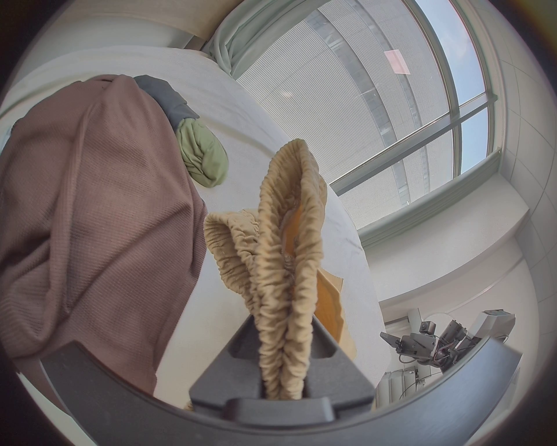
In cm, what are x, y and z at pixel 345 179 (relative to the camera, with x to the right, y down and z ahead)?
(67.0, -44.4, 140.4)

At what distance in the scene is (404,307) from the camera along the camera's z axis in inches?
66.43

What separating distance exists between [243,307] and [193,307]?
69mm

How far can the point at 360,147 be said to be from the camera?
3.924ft

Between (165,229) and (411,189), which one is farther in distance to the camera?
(411,189)

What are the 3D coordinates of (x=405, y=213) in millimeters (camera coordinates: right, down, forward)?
(1509, -115, 1461)

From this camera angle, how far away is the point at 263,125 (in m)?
0.633

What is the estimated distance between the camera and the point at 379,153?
47.77 inches

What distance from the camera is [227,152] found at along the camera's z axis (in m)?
0.313

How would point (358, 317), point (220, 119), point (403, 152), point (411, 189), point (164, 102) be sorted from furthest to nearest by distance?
point (411, 189) > point (403, 152) > point (358, 317) > point (220, 119) > point (164, 102)

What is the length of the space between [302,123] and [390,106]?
801mm

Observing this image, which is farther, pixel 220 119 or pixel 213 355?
pixel 220 119

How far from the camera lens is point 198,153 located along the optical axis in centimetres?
20.3

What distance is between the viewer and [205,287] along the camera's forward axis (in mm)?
163

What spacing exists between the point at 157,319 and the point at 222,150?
258 mm

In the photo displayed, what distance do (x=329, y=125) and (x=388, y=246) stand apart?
5.634ft

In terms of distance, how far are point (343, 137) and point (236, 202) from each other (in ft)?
4.247

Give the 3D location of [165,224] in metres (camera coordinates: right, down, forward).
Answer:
(-0.112, 0.001, 0.128)

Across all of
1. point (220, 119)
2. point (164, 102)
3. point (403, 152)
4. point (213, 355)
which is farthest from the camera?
point (403, 152)

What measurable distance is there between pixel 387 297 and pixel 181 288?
2195 mm

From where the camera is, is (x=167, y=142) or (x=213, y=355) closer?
(x=213, y=355)

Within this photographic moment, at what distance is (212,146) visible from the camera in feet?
0.710

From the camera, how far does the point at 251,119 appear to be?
532 mm
